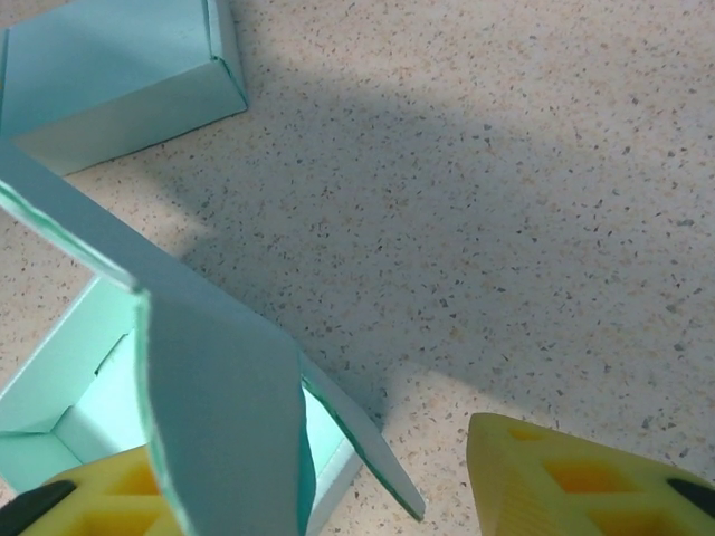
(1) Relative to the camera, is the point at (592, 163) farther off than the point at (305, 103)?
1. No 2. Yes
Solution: 1
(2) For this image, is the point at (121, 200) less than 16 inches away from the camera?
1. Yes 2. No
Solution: 1
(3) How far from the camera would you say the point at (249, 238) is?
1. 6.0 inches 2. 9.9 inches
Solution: 2
